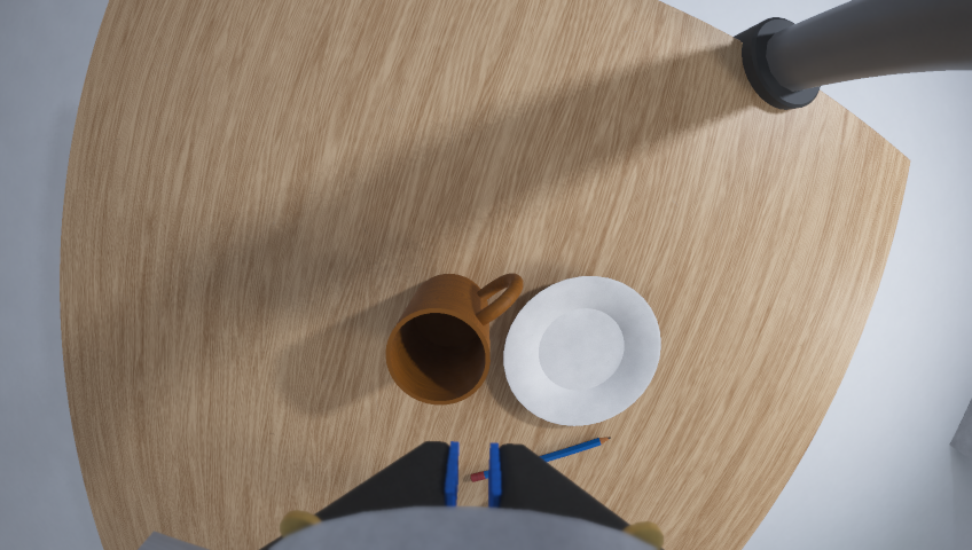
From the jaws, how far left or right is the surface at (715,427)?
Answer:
With respect to the gripper tips, the lateral displacement of the surface at (715,427) is 24.7cm right.
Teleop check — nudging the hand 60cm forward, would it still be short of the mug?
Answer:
No.
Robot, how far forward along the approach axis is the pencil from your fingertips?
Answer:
In the pointing direction, the distance still to close between the jaws and the pencil is 28.4cm.
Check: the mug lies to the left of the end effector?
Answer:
Yes.
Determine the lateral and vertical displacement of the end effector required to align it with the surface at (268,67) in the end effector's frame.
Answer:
The end effector points straight at the surface at (268,67) after shifting 18.9cm left and 17.7cm up.
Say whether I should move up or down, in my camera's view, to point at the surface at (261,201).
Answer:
To line up on the surface at (261,201), the camera view shows the gripper should go up.
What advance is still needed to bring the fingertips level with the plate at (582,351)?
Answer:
The remaining forward travel before the fingers are even with the plate is 28.4cm.
